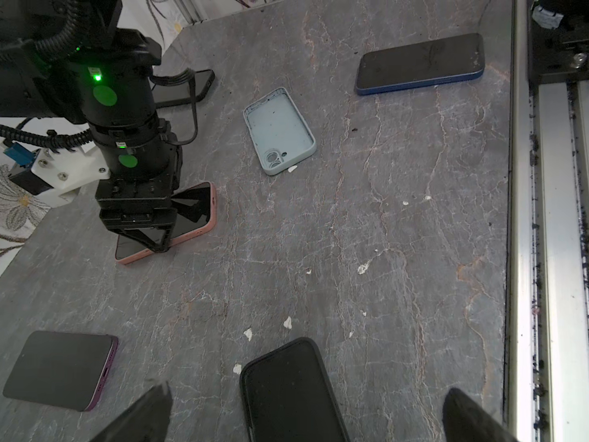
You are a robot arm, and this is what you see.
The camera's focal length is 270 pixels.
If the purple-edged dark phone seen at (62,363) were pushed a little toward the left edge of the frame, would it get farther from the centre? Answer: Yes
Suppose two grippers wait at opposite side edges of the image. Which one, left or right, has the shorter reach to the purple-edged dark phone? Answer: Left
